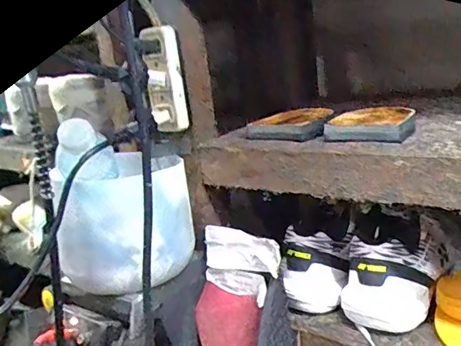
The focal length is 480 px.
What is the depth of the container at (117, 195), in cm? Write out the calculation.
Endpoints: (89, 122), (90, 293)
Real size: about 17.4 cm
Size in the image = sqrt((90 - 89)^2 + (293 - 122)^2) = 171 px
Depth = focal length * real size / size in the image = 480 * 17.4 / 171 = 48.8 cm
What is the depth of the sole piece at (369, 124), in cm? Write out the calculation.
Endpoints: (324, 124), (415, 124)
Real size: about 9.0 cm
Size in the image = 415 - 324 = 91 px
Depth = focal length * real size / size in the image = 480 * 9.0 / 91 = 47.5 cm
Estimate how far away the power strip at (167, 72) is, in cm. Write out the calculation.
Endpoints: (156, 26), (173, 132)
Real size: about 10.9 cm
Size in the image = sqrt((173 - 156)^2 + (132 - 26)^2) = 107 px
Depth = focal length * real size / size in the image = 480 * 10.9 / 107 = 48.9 cm
